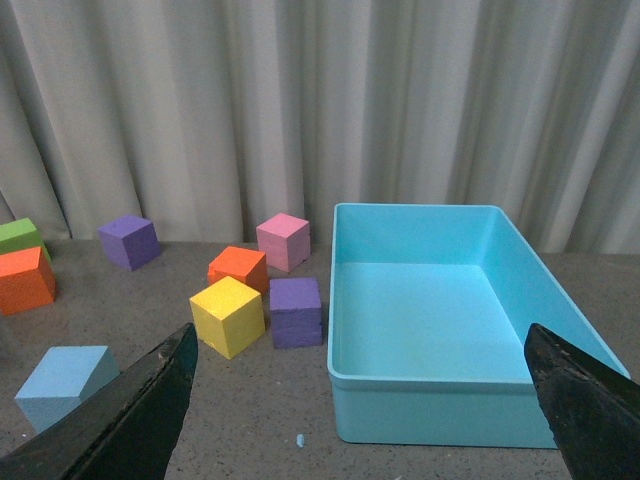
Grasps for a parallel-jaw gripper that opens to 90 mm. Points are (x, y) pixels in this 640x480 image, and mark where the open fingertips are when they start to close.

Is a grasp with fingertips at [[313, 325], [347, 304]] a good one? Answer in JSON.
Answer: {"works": false, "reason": "off_balance"}

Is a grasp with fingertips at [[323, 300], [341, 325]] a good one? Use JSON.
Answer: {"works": false, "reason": "finger_hits_object"}

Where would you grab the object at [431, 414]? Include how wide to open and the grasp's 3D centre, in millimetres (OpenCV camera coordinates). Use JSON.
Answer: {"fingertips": [[303, 393], [356, 368]], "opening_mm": 52, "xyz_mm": [9, 114, 334]}

